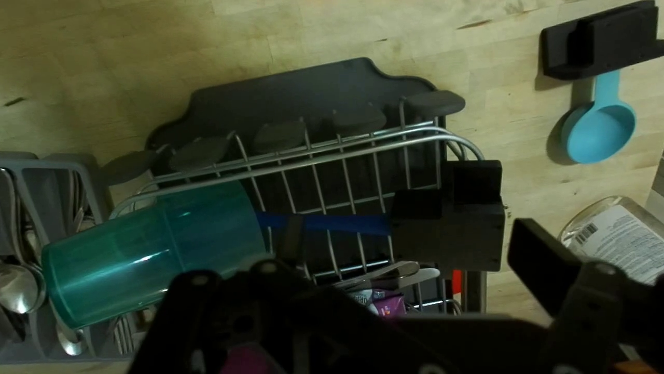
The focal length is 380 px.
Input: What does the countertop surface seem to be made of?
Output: It seems to be made of light-coloured wood.
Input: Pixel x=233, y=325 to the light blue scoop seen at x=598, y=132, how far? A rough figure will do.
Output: Approx. 18 inches.
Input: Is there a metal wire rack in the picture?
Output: Yes, there is.
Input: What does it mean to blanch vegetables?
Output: Boil them briefly, then cool them in ice water.
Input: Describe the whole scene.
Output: A wire dish rack with a dark tray sits on a pale wooden surface, with a translucent teal cup lying across it. A grey organiser holding metal cutlery is on the left, and a light blue scoop with a black block on its handle is on the right. Dark gripper parts cover much of the bottom of the view.
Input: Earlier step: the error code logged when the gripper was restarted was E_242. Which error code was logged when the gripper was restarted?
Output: E_242
